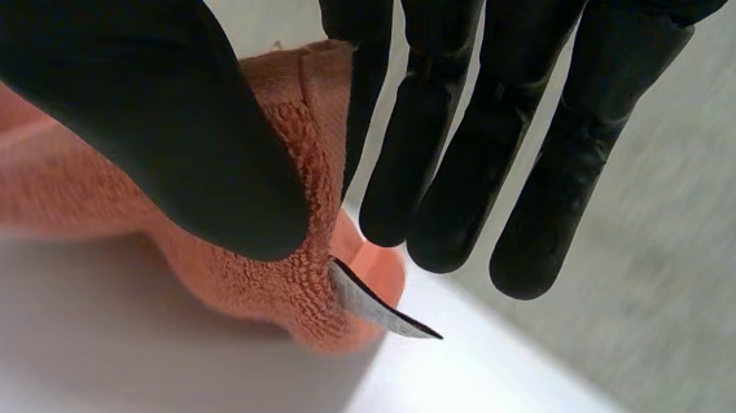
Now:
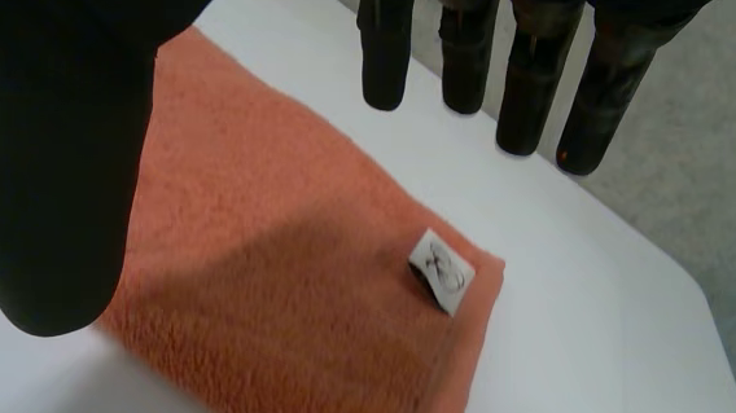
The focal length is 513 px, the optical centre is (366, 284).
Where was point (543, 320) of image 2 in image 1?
out of view
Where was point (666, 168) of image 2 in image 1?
[706, 394]
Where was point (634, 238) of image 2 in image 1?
out of view
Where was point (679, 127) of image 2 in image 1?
[713, 355]
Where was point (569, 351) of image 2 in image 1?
out of view
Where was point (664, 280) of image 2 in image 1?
out of view
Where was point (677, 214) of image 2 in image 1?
out of view
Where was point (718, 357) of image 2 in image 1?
out of view
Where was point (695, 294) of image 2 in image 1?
out of view
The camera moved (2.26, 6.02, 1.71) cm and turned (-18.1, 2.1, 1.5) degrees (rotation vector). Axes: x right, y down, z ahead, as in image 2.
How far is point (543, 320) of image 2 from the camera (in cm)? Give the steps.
In image 1: out of view, so can't triangulate
Depth ≈ 30.4 cm
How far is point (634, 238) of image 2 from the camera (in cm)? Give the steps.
In image 1: out of view, so can't triangulate
Depth ≈ 57.6 cm
